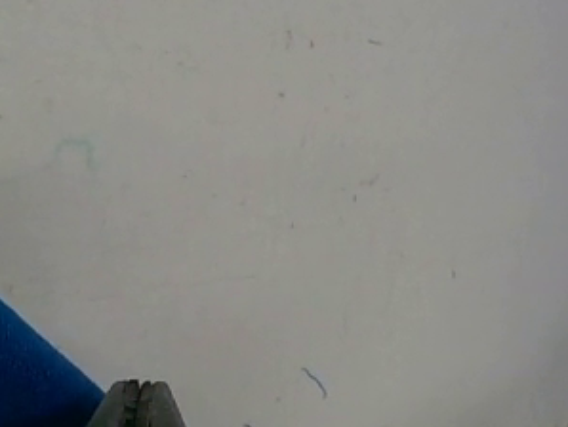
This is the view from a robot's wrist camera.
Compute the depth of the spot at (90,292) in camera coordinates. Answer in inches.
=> 8.0 in.
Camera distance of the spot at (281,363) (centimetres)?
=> 28.3 cm.
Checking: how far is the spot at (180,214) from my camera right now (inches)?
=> 9.2 in.
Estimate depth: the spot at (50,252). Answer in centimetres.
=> 19.2 cm.
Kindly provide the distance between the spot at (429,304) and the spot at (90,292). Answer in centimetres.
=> 22.4 cm.
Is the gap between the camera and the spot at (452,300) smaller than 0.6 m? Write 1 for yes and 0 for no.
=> 1
